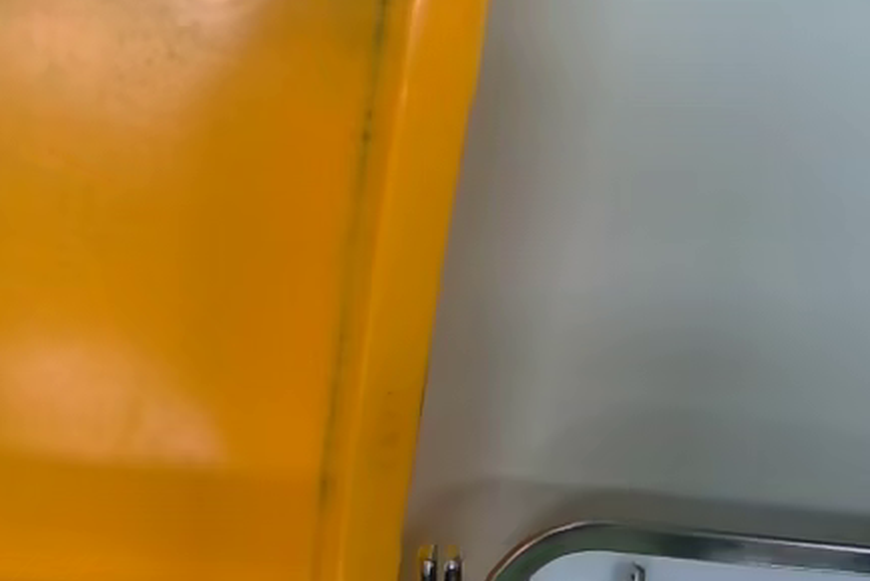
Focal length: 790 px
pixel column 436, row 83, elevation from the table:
0.070 m.
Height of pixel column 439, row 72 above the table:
0.070 m.
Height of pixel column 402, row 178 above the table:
0.070 m.
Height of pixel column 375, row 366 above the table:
0.069 m.
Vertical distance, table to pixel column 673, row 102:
0.000 m.
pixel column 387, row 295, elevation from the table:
0.069 m.
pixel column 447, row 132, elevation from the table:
0.070 m.
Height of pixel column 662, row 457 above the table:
0.000 m.
